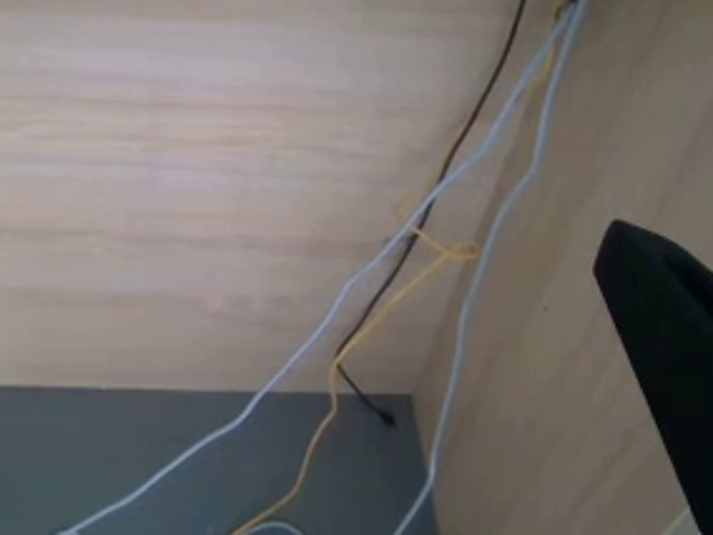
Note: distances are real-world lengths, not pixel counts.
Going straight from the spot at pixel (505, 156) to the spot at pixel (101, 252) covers 50.4 cm.
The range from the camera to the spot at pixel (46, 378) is 119.9 cm.
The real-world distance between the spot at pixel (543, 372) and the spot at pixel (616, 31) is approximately 34.8 cm.
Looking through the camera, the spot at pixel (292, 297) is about 114.4 cm away.
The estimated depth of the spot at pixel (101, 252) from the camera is 104.4 cm.
